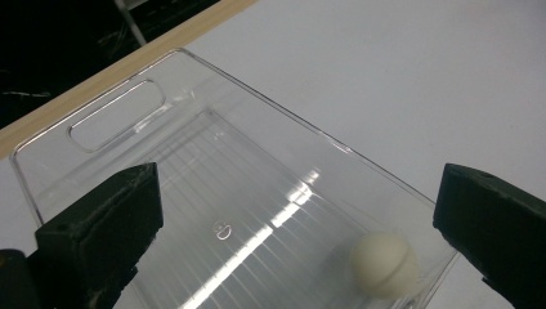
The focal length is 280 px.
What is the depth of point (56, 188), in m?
0.275
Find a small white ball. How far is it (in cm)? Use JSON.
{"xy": [385, 264], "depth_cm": 15.4}
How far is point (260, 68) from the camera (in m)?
0.336
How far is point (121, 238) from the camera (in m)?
0.066
